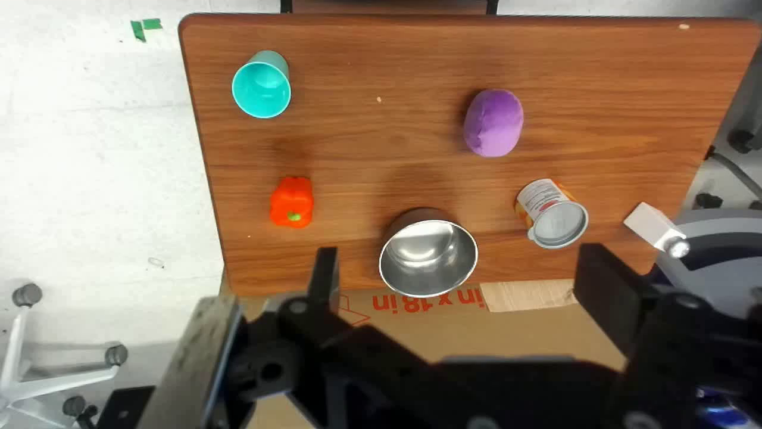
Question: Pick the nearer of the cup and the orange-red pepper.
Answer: cup

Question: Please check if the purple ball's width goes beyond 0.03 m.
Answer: Yes.

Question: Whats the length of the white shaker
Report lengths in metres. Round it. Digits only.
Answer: 0.09

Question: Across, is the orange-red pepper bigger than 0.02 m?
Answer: Yes.

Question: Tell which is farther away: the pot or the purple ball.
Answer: pot

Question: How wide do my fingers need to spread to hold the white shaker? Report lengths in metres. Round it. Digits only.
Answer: 0.04

